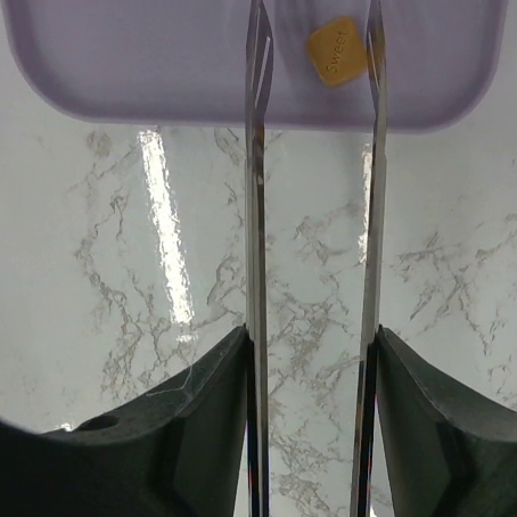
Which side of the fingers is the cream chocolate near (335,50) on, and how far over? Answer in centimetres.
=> 1 centimetre right
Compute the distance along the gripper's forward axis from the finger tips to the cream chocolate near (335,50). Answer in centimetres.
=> About 13 centimetres
